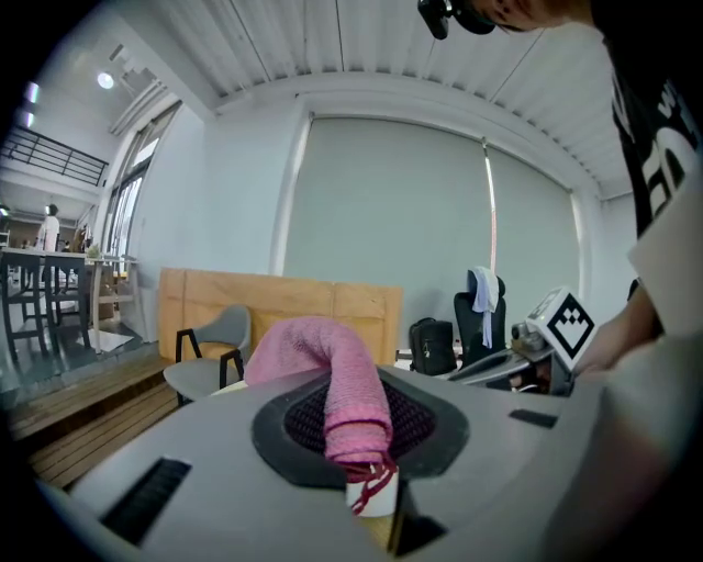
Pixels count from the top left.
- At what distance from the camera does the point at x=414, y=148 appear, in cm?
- 120.3 centimetres
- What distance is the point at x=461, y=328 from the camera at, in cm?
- 83.7 centimetres
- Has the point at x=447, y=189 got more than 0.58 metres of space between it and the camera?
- Yes
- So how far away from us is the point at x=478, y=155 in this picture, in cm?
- 117.8 centimetres
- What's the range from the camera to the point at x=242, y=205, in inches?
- 41.9 inches
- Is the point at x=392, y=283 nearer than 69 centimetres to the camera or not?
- No
